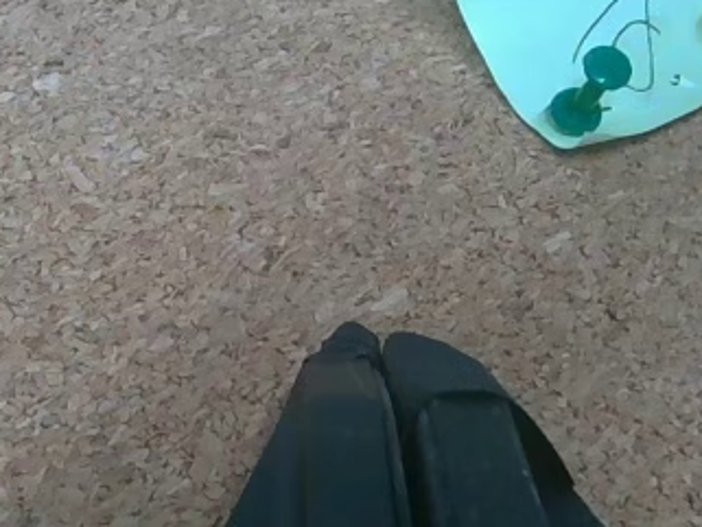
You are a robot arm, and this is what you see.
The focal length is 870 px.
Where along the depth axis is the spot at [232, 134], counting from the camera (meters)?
~0.124 m.
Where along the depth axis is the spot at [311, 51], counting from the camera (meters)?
~0.134 m.
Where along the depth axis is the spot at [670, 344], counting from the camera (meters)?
~0.111 m.
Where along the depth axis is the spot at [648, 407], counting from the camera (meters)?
~0.106 m.
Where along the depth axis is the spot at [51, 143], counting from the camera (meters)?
~0.120 m.
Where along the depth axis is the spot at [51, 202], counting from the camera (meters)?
~0.114 m.
